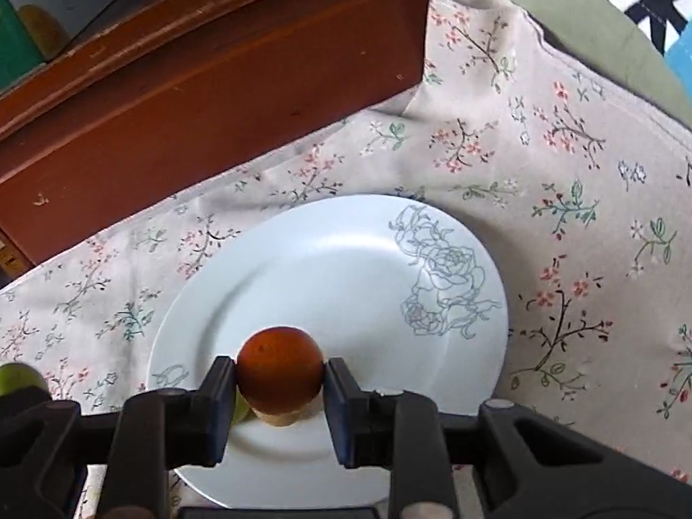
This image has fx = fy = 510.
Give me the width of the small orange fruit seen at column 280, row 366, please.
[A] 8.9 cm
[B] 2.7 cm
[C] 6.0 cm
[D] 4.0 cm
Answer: B
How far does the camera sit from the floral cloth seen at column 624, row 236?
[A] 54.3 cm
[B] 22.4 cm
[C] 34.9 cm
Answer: B
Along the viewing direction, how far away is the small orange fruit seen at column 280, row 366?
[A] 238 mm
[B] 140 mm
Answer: B
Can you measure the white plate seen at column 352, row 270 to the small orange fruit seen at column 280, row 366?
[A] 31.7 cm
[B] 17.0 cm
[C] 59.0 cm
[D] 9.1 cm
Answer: B
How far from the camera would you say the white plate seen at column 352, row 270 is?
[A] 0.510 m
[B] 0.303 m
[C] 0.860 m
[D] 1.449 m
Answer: B
